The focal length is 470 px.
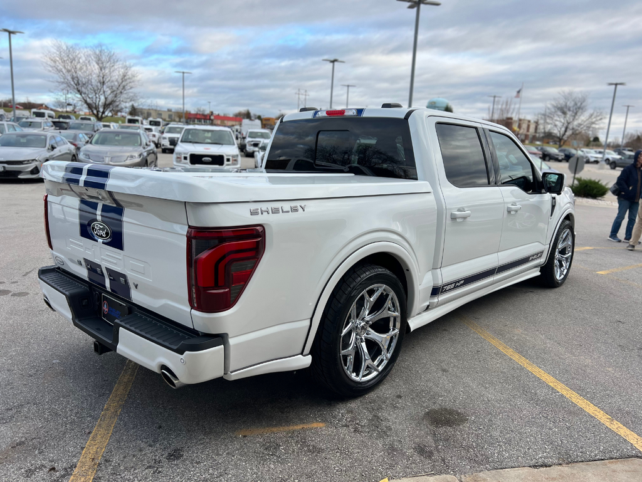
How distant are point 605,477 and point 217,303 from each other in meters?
2.18

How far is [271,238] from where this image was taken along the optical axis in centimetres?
229

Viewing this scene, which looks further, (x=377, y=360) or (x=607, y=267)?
(x=607, y=267)

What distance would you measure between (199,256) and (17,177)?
13.7 meters

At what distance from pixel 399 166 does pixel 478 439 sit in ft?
6.42

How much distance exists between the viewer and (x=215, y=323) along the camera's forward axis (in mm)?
2217

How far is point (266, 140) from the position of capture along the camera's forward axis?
28.0 m

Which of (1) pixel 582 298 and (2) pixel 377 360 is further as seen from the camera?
(1) pixel 582 298

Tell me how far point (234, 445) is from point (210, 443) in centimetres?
14

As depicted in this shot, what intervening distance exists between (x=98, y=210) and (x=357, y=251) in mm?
1500

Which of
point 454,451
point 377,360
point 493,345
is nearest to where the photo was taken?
point 454,451

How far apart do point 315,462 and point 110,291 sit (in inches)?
59.8

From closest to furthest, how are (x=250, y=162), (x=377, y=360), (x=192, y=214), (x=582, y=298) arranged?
(x=192, y=214) < (x=377, y=360) < (x=582, y=298) < (x=250, y=162)

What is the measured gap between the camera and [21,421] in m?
2.71

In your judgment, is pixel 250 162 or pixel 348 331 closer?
pixel 348 331

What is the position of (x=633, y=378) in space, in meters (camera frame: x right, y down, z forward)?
(2.39, 1.05, 3.58)

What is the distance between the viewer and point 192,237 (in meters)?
2.15

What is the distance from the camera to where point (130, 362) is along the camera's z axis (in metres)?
3.49

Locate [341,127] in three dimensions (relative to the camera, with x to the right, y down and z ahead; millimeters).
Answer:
(172, -956, 3957)

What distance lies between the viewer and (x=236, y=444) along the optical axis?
2.59 meters

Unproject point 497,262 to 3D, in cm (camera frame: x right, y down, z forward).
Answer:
(160, 19, 425)

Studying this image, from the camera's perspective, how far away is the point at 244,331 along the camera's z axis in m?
2.34

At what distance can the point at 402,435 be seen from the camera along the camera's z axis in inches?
107
